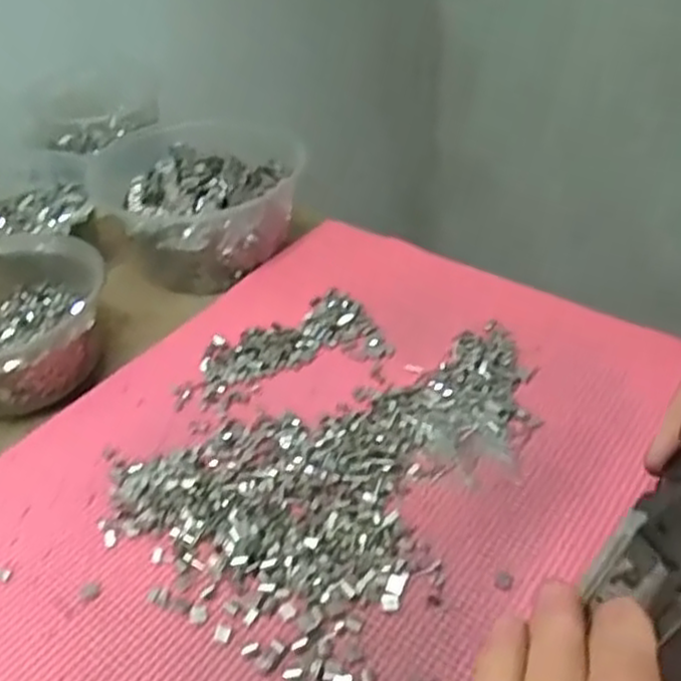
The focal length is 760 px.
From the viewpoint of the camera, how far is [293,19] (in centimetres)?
120.4

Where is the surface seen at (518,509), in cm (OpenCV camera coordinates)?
(8.0, 7.6, 34.0)

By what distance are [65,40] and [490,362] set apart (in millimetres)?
1226

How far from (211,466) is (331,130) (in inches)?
45.15

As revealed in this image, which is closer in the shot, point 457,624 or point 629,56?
point 457,624

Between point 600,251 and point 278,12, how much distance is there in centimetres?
67.1

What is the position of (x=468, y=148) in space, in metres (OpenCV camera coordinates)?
(0.217, -0.326, 1.282)

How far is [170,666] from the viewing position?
296mm

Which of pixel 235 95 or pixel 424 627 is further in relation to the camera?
pixel 235 95

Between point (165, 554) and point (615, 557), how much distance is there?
0.186 m

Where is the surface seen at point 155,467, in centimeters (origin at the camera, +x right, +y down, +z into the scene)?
(-9.0, 6.1, 36.9)

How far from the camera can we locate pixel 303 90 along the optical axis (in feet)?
4.444

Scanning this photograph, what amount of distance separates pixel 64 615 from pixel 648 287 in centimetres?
121.8

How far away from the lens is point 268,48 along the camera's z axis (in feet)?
4.193

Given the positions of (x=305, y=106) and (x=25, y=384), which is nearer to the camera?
(x=25, y=384)

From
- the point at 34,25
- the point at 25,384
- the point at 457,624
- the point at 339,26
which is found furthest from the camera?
the point at 34,25

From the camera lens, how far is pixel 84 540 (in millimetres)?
342

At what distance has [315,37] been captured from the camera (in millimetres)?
1235

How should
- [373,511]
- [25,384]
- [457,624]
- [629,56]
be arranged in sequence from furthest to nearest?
[629,56], [25,384], [373,511], [457,624]

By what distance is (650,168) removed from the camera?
1.132 m

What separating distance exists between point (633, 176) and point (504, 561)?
3.239ft

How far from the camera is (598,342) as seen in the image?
1.395 ft

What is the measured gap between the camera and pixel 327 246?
514mm
